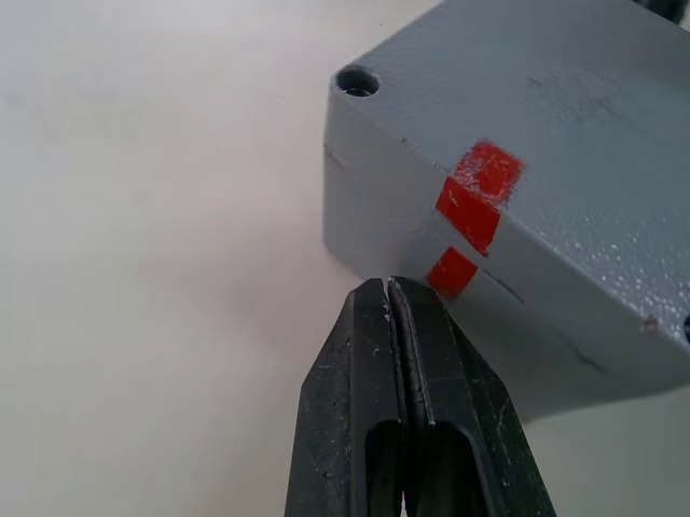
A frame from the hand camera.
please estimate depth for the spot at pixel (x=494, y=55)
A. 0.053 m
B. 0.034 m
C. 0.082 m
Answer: C
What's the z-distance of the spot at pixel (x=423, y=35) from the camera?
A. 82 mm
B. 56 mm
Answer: A
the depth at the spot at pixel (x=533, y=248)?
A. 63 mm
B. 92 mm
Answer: A
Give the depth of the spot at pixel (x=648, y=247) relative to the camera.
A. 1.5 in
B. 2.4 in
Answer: B
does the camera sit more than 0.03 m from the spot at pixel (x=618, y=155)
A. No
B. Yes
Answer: B
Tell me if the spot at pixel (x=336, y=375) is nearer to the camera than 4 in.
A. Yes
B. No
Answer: A
